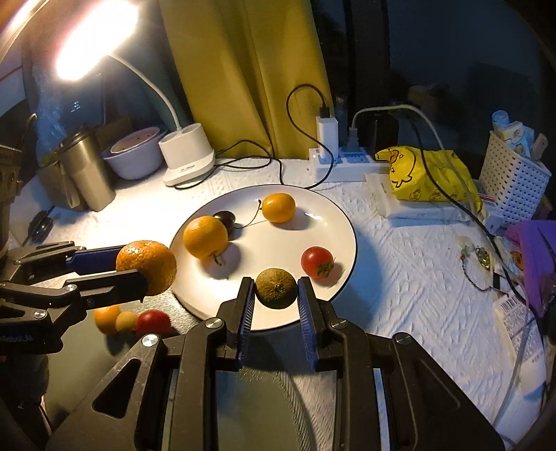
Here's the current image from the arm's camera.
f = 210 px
Please compute the straight-line distance between the lilac bowl at (133,156) and the small brownish-green fruit at (277,288). Roughly is fine.
About 37 centimetres.
which is deeper the lilac bowl at (133,156) or the yellow bag at (423,177)
The lilac bowl.
The small brownish-green fruit at (277,288) or the red cherry tomato at (317,262), which one's closer?
The small brownish-green fruit.
the small brownish-green fruit at (277,288), width
Roughly is fine.
About 2 centimetres.
distance the red cherry tomato at (317,262) and the yellow bag at (423,177)
Roughly is fine.
About 15 centimetres.
